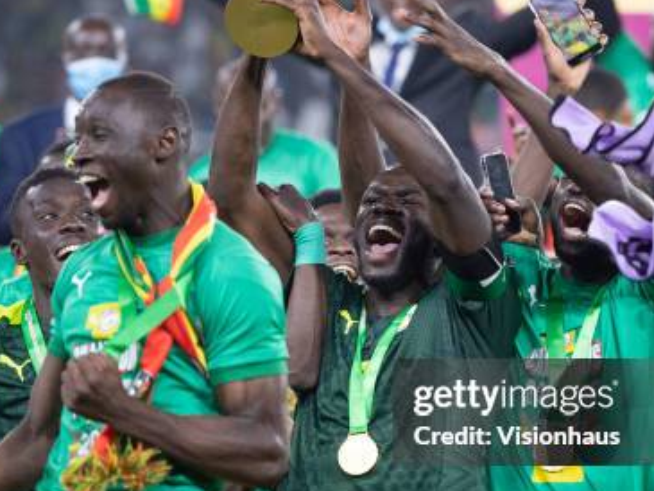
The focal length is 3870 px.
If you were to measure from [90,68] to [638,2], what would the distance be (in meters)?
2.66

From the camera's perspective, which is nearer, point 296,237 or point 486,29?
point 296,237

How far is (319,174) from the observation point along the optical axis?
57.9ft

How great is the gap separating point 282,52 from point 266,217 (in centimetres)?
95

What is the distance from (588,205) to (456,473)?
112cm

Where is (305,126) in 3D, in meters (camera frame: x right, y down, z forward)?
(-0.15, -0.85, 27.69)

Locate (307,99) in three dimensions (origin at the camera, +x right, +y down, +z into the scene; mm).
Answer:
(-142, -1048, 27759)

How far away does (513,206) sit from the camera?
1047cm

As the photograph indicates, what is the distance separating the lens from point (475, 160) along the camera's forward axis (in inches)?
680

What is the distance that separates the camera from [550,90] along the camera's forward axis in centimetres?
1133

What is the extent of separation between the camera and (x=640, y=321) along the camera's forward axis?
10811 mm

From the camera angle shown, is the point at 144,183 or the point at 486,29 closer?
the point at 144,183

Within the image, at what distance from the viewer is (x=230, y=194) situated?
10328 millimetres

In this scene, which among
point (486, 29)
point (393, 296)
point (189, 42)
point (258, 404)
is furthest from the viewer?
point (189, 42)

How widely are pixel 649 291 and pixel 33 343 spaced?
2.05m

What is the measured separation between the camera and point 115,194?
9.18 m

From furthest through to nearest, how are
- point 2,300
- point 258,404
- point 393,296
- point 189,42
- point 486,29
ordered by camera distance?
point 189,42
point 486,29
point 2,300
point 393,296
point 258,404

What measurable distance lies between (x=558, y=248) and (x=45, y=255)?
2.20 meters

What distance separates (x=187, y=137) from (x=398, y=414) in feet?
3.46

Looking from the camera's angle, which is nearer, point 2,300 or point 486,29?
point 2,300

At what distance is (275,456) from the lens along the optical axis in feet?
28.9

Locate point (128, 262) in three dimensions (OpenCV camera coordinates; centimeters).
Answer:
(-47, 4, 912)

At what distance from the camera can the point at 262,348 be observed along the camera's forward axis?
8888 mm
